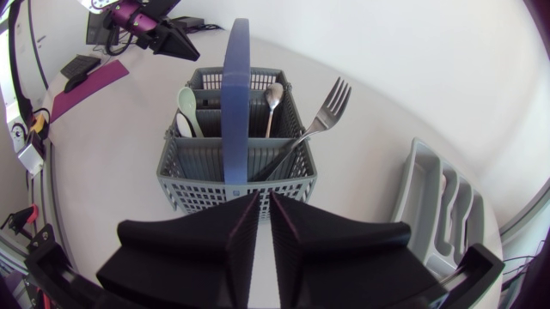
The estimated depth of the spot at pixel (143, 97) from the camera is forty-three centimetres.
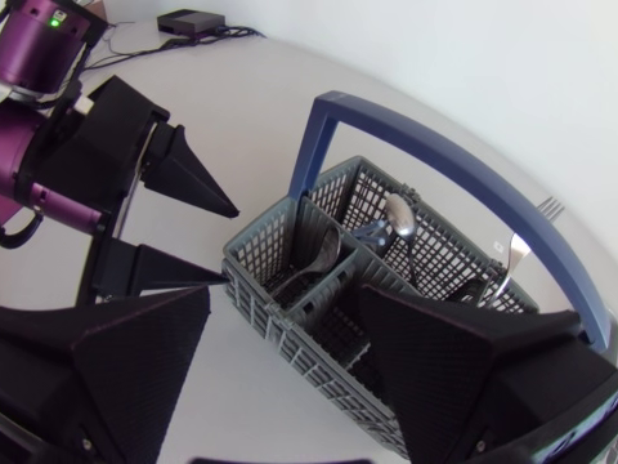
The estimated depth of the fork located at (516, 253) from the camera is nineteen centimetres.
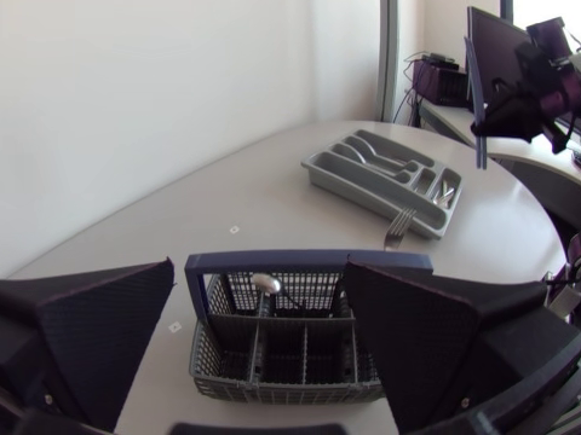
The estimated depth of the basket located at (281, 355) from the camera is thirty-three centimetres.
